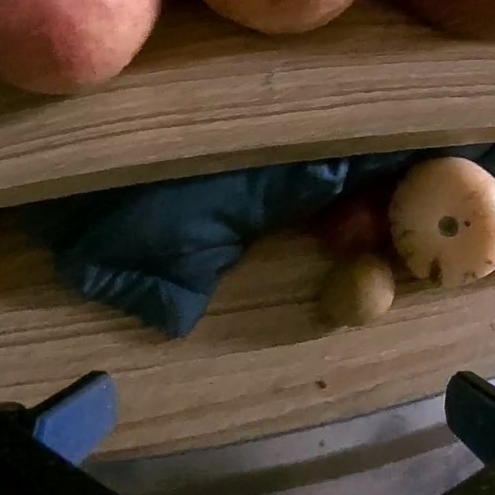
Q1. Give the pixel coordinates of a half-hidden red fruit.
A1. (355, 224)

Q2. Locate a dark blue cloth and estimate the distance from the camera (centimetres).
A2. (151, 241), 17 centimetres

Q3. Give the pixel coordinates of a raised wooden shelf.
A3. (276, 97)

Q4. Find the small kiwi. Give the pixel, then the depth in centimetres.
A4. (355, 292), 19 centimetres

